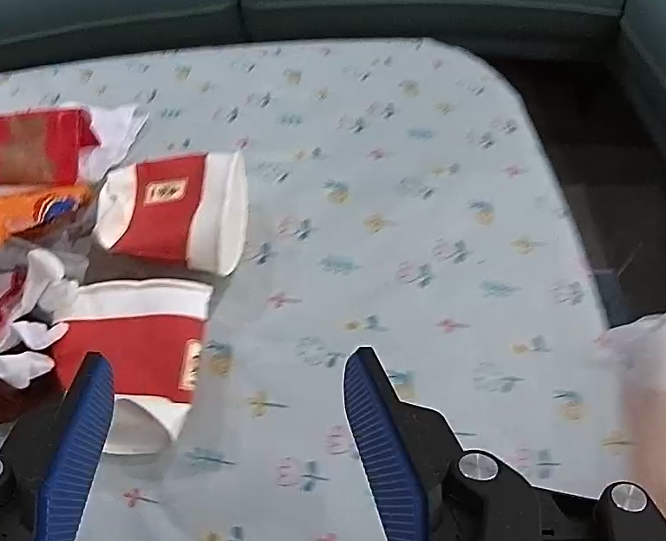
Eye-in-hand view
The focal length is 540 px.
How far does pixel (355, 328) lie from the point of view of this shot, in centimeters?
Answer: 29.7 centimeters.
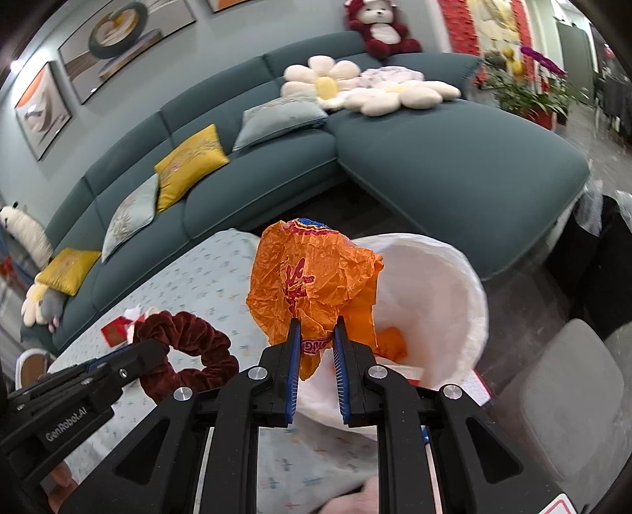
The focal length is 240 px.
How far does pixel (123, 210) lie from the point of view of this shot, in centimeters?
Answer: 94.3 centimeters.
